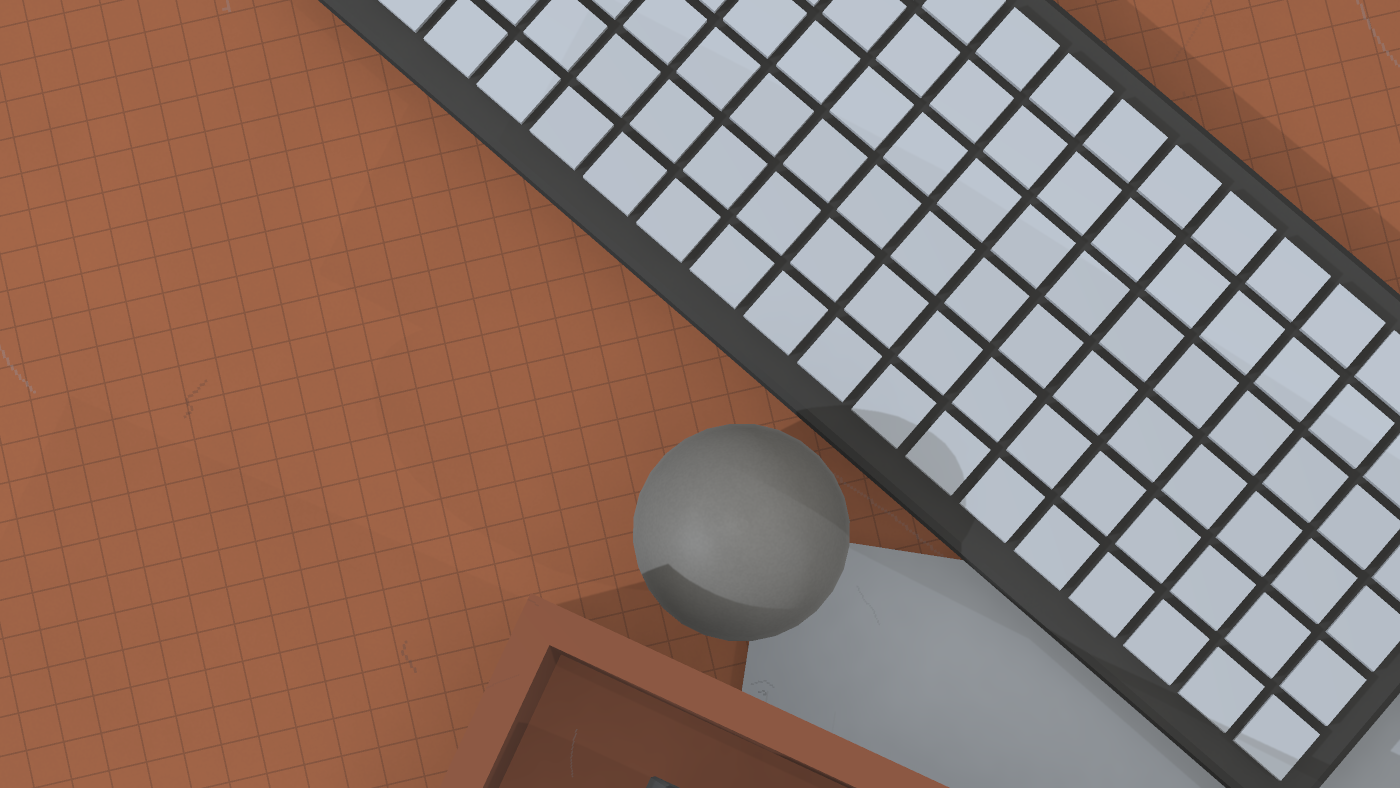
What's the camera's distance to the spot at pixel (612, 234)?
Maybe 0.912 m.
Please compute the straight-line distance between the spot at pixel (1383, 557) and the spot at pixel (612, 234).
Close to 0.222 m.
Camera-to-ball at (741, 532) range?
It's roughly 0.861 m from the lens.
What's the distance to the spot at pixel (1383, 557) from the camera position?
I'd say 0.903 m.
